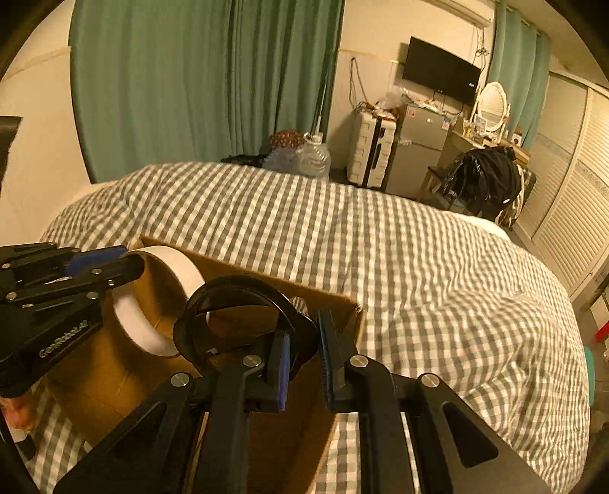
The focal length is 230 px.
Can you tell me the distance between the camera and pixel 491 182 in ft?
2.91

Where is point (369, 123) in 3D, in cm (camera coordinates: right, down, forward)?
(47.0, -94.2, 144.8)

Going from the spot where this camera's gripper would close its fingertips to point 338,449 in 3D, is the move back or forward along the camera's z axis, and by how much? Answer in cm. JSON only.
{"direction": "forward", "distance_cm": 4.0}

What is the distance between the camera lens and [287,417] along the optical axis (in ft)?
0.60

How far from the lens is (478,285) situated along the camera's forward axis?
32.6 cm

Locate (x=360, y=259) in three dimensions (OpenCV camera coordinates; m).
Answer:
(0.080, 0.007, 0.326)

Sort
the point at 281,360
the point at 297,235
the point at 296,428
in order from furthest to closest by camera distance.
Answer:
the point at 297,235, the point at 296,428, the point at 281,360

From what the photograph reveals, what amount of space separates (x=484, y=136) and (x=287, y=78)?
1.86 metres

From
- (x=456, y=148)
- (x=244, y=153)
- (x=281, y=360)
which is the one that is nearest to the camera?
(x=281, y=360)

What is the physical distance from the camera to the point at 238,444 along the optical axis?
0.133ft

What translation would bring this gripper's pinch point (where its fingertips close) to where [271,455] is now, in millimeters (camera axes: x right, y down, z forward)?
(-31, 148, 26)

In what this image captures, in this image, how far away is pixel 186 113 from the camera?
1153 mm

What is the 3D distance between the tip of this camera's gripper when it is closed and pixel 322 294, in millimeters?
45

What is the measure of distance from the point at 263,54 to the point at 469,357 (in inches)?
91.30

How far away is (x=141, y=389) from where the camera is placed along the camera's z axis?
17.4cm

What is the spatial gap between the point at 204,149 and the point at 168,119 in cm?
54.6

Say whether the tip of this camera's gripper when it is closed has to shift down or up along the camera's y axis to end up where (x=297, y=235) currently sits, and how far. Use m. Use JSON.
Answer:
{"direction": "up", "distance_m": 0.066}

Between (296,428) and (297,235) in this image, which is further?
(297,235)

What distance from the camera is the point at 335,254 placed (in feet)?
1.10

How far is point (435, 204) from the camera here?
158.7 centimetres

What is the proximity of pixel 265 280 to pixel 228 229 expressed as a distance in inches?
7.60

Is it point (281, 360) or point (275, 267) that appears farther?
point (275, 267)

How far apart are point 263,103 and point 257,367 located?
2299 mm

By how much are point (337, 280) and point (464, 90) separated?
2.31 metres

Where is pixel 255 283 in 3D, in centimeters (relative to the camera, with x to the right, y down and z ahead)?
(-2.2, 1.3, 10.4)

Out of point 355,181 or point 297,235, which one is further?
point 355,181

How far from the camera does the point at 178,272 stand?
0.14 m
